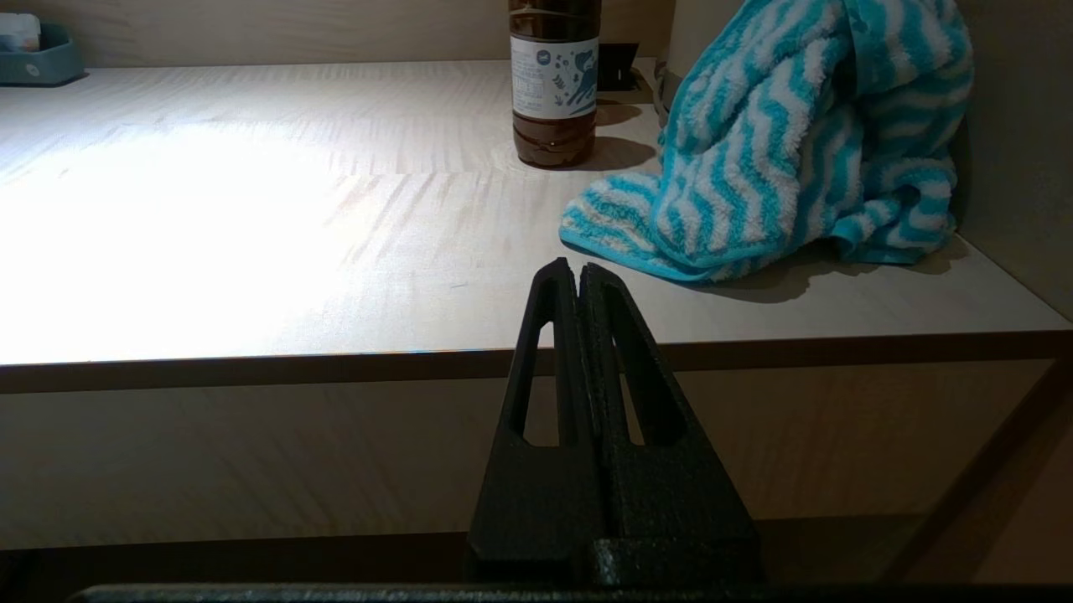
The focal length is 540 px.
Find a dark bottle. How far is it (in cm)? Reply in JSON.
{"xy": [557, 90], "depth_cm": 38.7}
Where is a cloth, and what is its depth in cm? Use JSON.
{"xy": [817, 111], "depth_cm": 28.9}
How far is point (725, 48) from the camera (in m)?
0.33
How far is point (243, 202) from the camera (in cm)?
38.8
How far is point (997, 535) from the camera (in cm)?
35.0
